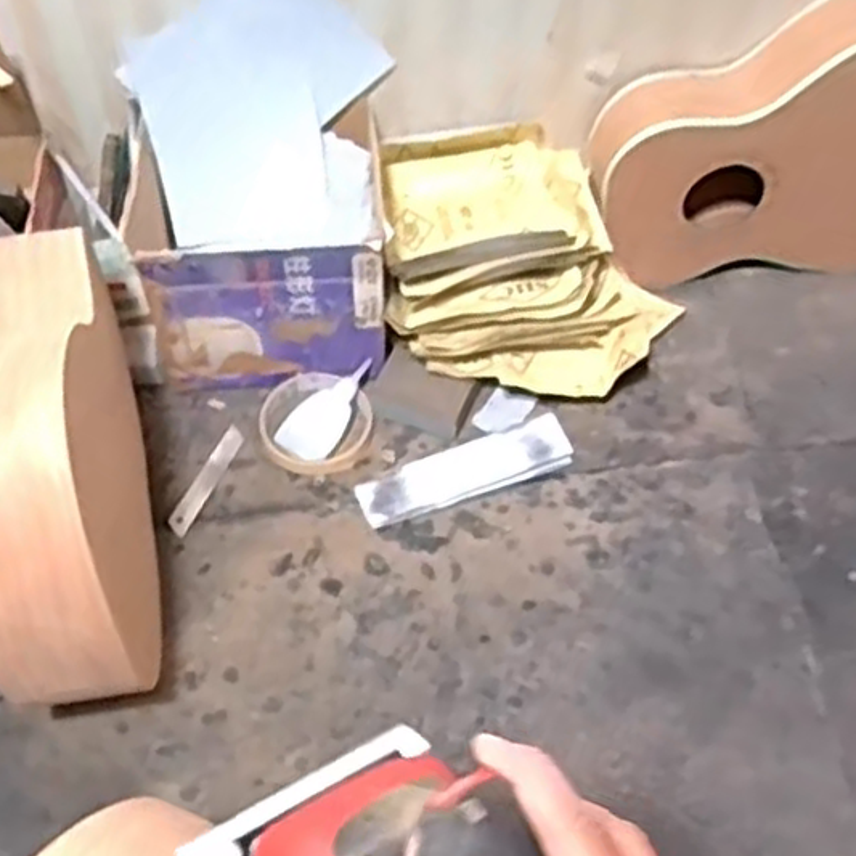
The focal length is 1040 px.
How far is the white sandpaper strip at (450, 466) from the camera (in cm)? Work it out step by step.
Endpoints: (362, 511), (567, 435)
Physical size ≈ 15.7 cm
Apparent size = √((567 - 362)² + (511 - 435)²) = 219 px
Distance from the camera = focal length · physical size / apparent size = 1040 · 15.7 / 219 = 74.6 cm
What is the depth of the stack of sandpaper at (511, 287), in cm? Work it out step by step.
Endpoints: (386, 309), (684, 309)
Physical size ≈ 22.6 cm
Apparent size = 684 - 386 = 298 px
Distance from the camera = focal length · physical size / apparent size = 1040 · 22.6 / 298 = 78.9 cm
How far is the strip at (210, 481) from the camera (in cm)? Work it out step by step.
Endpoints: (239, 430), (172, 532)
Physical size ≈ 9.0 cm
Apparent size = √((239 - 172)² + (532 - 430)²) = 122 px
Distance from the camera = focal length · physical size / apparent size = 1040 · 9.0 / 122 = 76.7 cm
